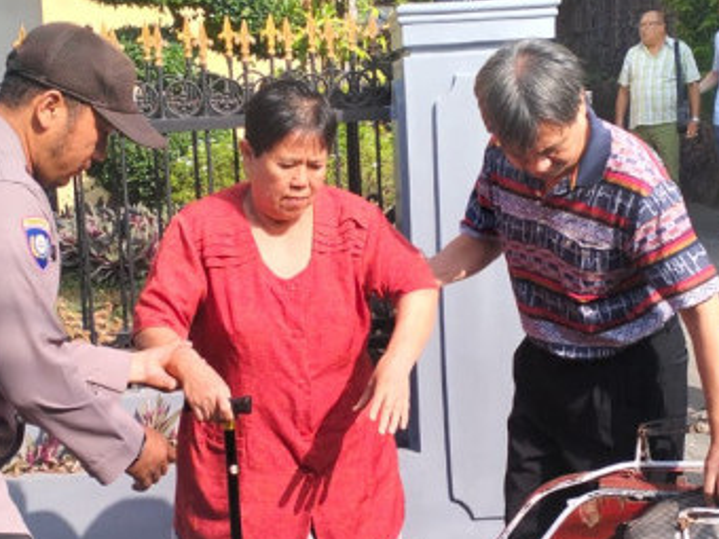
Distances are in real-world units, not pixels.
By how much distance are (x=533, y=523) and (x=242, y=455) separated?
2.49ft

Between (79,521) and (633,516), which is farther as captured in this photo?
(79,521)

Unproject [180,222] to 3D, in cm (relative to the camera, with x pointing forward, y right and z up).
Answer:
(337, -43, 11)

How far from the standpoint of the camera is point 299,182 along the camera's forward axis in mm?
3280

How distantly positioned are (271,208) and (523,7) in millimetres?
1585

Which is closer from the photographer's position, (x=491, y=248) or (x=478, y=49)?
(x=491, y=248)

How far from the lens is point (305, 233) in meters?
3.44

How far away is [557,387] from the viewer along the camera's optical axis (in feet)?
11.5

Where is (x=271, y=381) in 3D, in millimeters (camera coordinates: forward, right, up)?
(3354, -211, -269)

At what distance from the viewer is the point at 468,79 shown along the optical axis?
15.2 feet

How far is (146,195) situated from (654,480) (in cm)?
561

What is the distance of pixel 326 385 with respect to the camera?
3.41m

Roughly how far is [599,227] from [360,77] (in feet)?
7.02

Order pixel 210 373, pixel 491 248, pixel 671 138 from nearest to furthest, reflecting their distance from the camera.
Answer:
1. pixel 210 373
2. pixel 491 248
3. pixel 671 138

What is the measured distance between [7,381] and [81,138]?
50 centimetres

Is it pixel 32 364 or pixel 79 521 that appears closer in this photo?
pixel 32 364

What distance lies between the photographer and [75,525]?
483 centimetres

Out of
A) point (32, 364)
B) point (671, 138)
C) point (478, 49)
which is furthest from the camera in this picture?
point (671, 138)

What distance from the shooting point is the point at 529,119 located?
3044mm

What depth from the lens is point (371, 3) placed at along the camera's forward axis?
9146 mm

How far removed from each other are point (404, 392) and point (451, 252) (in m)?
0.55

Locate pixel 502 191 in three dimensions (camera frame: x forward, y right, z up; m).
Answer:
(3.46, 0.35, 0.19)

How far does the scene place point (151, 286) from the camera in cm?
332
